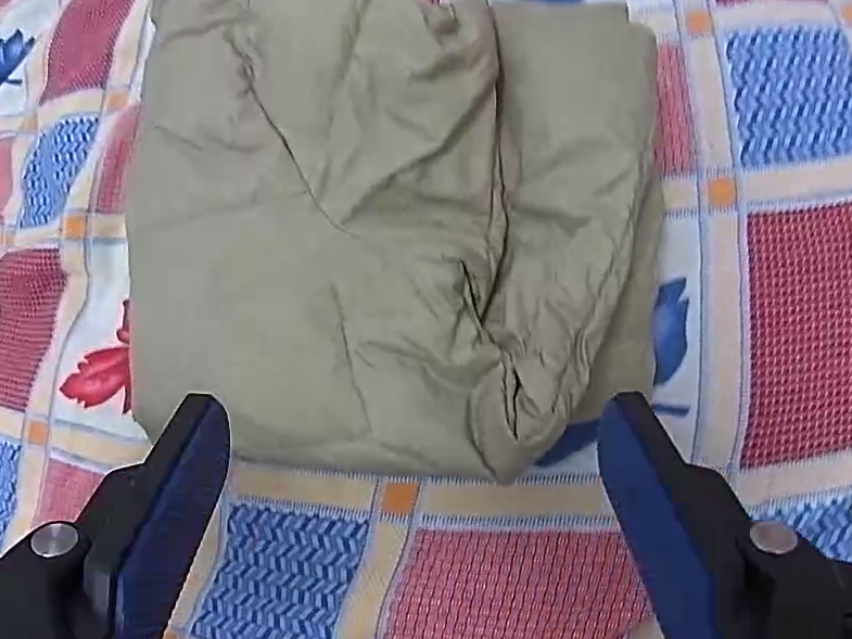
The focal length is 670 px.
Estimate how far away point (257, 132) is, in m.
0.343
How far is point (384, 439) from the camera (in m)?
0.276
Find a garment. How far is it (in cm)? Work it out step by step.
Position in the image: (395, 213)
Endpoints: (365, 470), (427, 0)
Apparent size = √((427 - 365)² + (470 - 0)²) = 474 px
True size ≈ 22.2 cm
Depth = focal length × true size / apparent size = 670 × 22.2 / 474 = 31.4 cm
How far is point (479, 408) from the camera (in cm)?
27.7
